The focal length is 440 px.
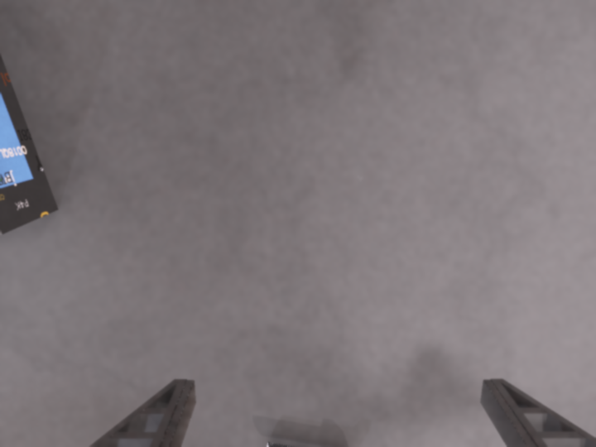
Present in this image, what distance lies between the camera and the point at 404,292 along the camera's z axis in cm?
15.6

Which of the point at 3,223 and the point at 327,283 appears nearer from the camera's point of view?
the point at 3,223

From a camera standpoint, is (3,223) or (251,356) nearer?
(3,223)

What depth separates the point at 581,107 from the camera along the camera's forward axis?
0.138 m

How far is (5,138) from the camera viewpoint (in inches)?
5.17

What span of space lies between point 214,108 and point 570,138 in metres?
0.115

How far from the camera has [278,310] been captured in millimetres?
159

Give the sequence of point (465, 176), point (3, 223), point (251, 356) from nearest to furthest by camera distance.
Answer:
1. point (3, 223)
2. point (465, 176)
3. point (251, 356)

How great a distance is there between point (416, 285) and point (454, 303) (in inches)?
0.61

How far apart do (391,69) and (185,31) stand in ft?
0.213

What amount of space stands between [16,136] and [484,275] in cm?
16.1

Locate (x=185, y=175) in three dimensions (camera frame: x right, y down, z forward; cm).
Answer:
(-3.8, -1.6, 14.6)

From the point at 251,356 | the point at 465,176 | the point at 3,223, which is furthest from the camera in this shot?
the point at 251,356

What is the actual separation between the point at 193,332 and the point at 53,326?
0.172 feet

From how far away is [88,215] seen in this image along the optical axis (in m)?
0.150

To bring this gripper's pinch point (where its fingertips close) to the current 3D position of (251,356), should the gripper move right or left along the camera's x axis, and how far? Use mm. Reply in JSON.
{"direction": "left", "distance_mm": 29}

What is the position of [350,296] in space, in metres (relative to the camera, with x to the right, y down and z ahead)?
(0.019, 0.026, 0.157)

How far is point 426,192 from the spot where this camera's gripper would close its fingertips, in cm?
7.0

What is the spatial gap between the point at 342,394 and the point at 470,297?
2.39 inches

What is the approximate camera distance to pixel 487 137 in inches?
5.54

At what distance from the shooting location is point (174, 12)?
132 millimetres

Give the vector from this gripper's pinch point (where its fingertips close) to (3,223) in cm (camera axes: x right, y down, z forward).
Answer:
(-9.4, -4.6, 0.5)

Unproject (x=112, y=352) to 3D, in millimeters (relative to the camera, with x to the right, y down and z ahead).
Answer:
(-70, 49, 165)

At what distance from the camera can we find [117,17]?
133 mm

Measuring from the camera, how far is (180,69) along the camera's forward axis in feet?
0.449
